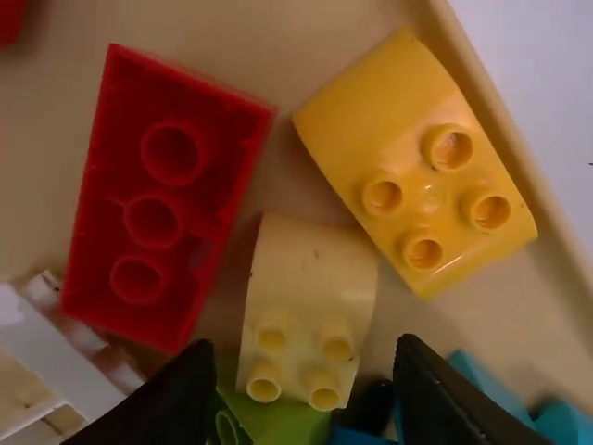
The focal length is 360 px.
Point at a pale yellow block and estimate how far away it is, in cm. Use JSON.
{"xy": [310, 264], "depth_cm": 9.1}
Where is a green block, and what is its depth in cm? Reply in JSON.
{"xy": [279, 422], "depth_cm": 10.0}
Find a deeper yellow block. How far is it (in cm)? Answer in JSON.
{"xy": [417, 158], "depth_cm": 7.5}
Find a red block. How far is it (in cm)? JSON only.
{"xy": [218, 130], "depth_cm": 7.7}
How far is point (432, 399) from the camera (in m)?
0.07
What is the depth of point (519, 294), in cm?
11.1
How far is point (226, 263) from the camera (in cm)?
11.0
